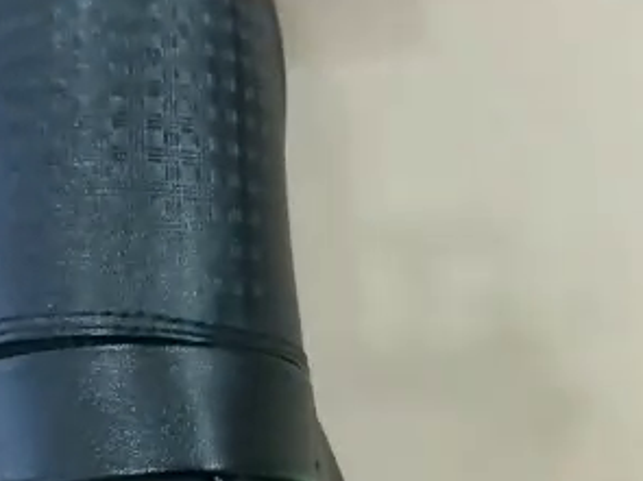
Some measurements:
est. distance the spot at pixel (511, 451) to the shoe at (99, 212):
32.7 cm
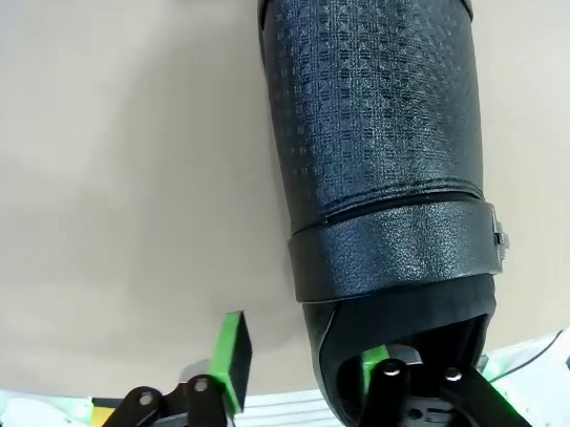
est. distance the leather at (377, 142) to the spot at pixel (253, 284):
12.2 cm
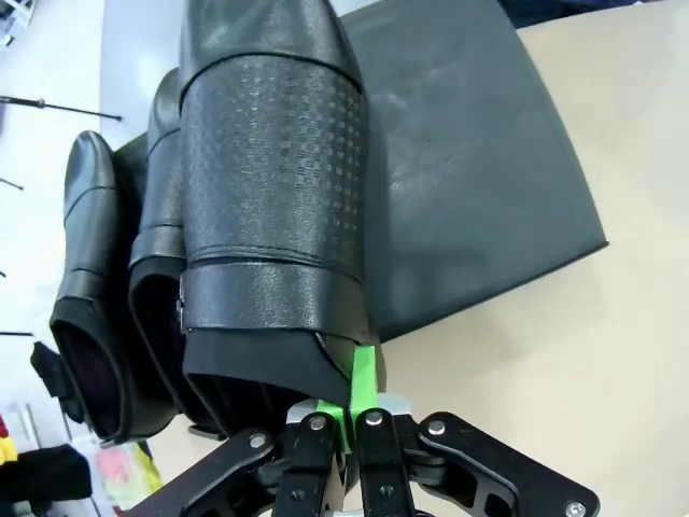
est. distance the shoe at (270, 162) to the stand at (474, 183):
19.3 cm
